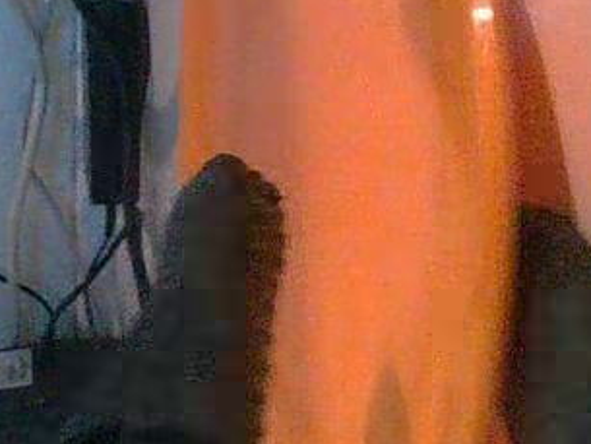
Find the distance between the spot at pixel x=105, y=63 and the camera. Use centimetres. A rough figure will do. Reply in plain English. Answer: In camera coordinates, the spot at pixel x=105, y=63 has a depth of 48 cm.
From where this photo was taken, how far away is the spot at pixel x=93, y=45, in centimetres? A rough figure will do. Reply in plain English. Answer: The depth of the spot at pixel x=93, y=45 is 47 cm.
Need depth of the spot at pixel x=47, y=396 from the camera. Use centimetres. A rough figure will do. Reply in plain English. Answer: The spot at pixel x=47, y=396 sits 57 cm from the camera.
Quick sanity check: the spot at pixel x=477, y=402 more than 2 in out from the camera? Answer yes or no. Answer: yes
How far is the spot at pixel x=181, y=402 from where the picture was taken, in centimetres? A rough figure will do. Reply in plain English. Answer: The estimated depth of the spot at pixel x=181, y=402 from the camera is 6 cm.
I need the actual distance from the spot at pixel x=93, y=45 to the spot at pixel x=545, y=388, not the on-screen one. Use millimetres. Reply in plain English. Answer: The real-world distance between the spot at pixel x=93, y=45 and the spot at pixel x=545, y=388 is approximately 440 mm.
